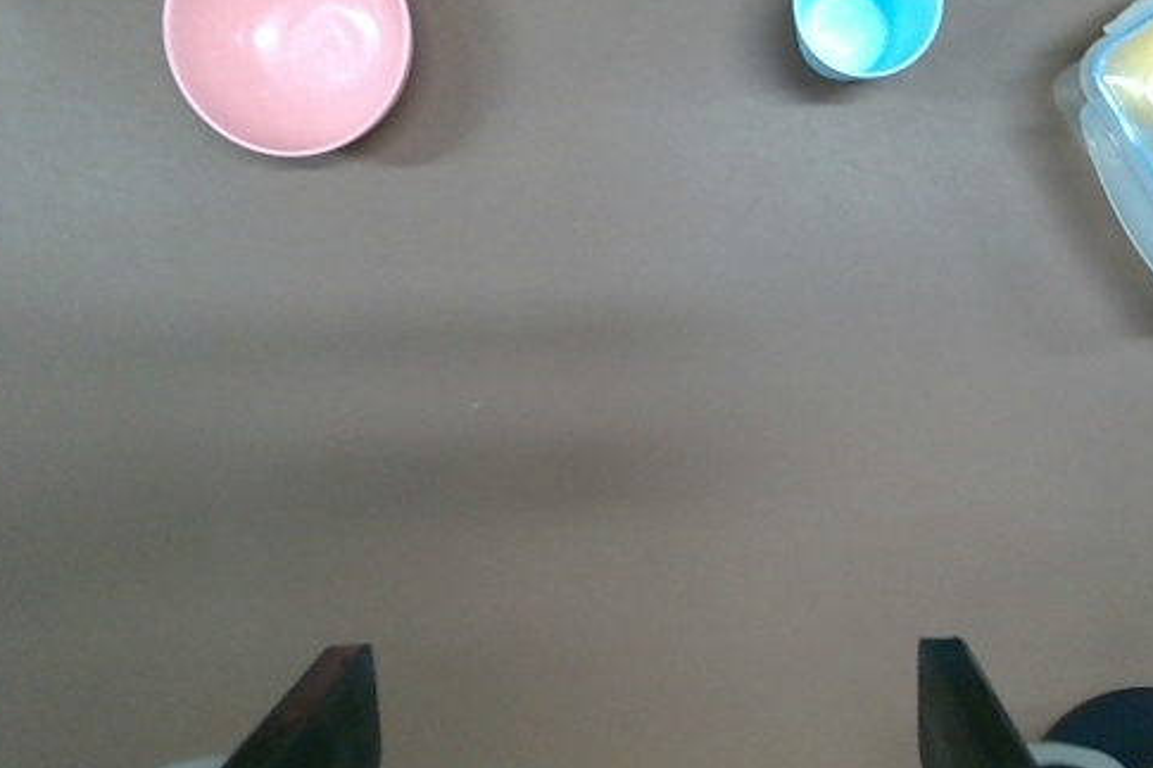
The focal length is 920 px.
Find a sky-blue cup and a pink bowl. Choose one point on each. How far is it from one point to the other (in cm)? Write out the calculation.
Sky-blue cup: at (866, 3), depth ≈ 54.5 cm
Pink bowl: at (286, 15), depth ≈ 54.2 cm
Difference in the image plane ≈ 34.4 cm
Depth difference = 54.5 - 54.2 = 0.3 cm
Distance = √(difference in the image plane² + depth difference²) = √(34.4² + 0.3²) = 34.4 cm
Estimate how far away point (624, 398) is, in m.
0.578
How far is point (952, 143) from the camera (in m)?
0.560
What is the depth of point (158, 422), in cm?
57.9
